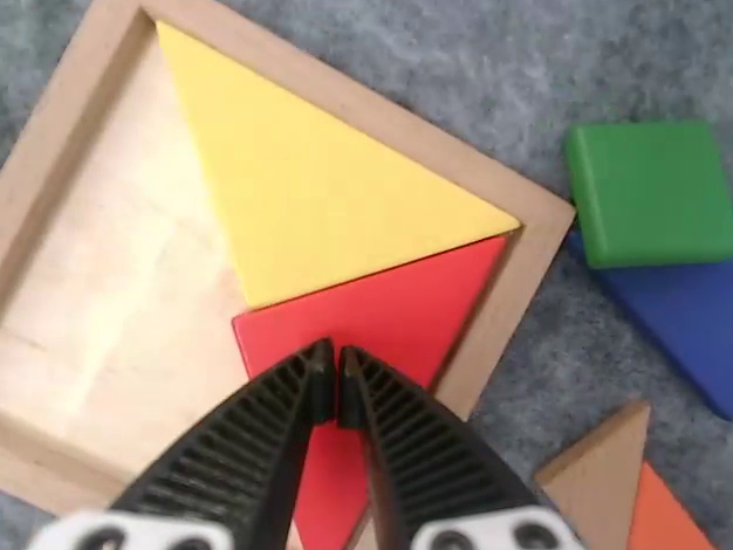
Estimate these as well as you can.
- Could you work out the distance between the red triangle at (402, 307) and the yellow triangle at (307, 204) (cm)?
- 3.4 centimetres
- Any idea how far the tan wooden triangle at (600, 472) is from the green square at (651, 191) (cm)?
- 7.1 centimetres
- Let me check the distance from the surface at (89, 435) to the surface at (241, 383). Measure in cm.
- 3.9 centimetres
